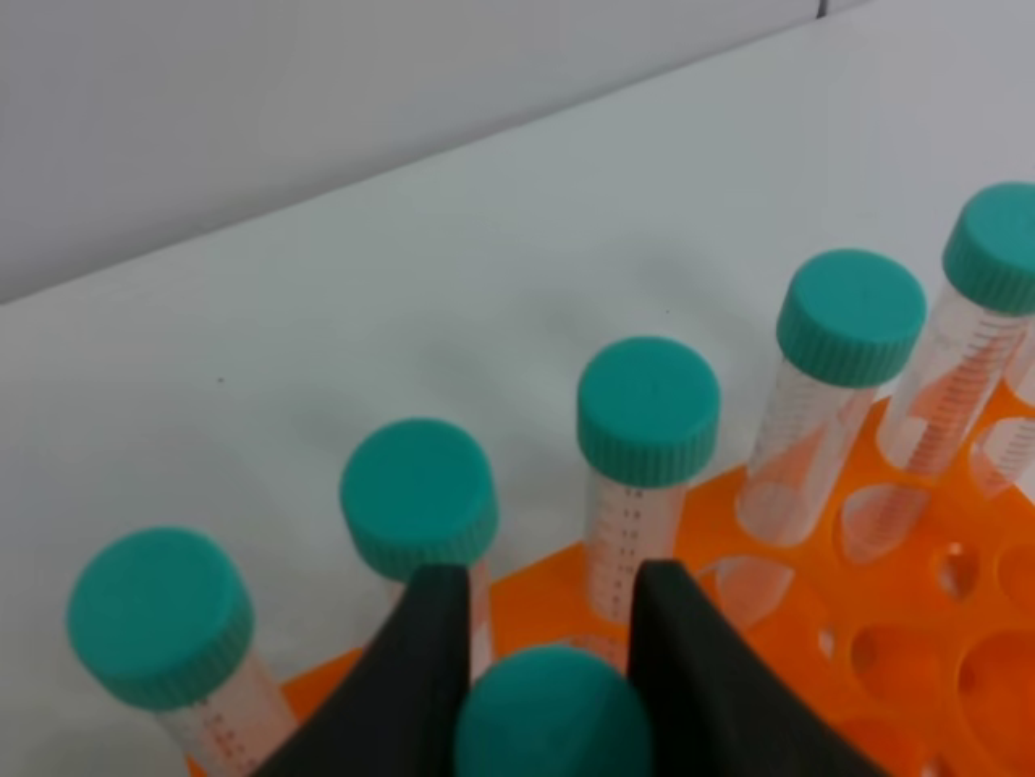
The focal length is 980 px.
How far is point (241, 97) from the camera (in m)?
0.34
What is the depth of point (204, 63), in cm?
33.0
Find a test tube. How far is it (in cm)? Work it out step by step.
Pixel: (552, 722)
Endpoints: (461, 710), (642, 710)
Span in pixels = 642 - 461 = 181 px
Actual span ≈ 1.9 cm
Depth = focal length * actual span / span in pixels = 980 * 1.9 / 181 = 10.3 cm
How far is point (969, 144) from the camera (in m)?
0.39
